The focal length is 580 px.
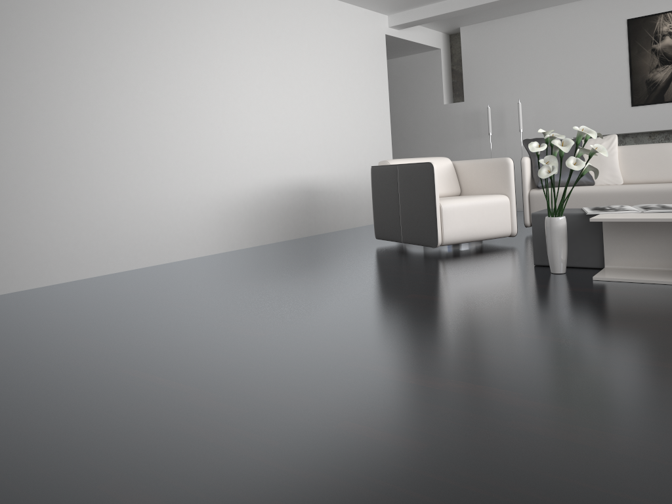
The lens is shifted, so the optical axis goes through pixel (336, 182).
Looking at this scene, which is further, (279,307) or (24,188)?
(24,188)

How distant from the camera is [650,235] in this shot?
3028 mm

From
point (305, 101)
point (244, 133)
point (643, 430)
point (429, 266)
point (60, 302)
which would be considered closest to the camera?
point (643, 430)

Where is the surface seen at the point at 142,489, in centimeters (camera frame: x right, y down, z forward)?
(-40, 63, 120)

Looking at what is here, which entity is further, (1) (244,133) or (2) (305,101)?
(2) (305,101)

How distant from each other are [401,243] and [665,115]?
3740 millimetres

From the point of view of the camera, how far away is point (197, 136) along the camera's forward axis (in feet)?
15.6

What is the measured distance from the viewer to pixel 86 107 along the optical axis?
4040 mm

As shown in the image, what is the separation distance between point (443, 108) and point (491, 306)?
5.89m

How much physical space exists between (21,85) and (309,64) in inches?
113

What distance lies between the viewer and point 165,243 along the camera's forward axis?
4496 millimetres

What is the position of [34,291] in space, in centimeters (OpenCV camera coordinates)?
(-188, 68, 360)

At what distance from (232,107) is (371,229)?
2.01 m

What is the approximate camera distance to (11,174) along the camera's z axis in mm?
3637

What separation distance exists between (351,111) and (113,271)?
3.22 m

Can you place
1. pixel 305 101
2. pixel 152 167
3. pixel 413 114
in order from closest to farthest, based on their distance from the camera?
pixel 152 167 → pixel 305 101 → pixel 413 114

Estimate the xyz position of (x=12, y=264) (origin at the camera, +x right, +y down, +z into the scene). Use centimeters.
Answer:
(-203, 51, 362)

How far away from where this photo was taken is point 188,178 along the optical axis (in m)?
4.69

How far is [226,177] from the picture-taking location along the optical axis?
197 inches

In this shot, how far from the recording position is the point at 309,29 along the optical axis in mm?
5926

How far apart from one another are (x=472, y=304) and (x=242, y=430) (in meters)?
1.42

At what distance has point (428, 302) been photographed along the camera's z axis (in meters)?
2.68

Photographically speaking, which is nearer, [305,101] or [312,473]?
[312,473]
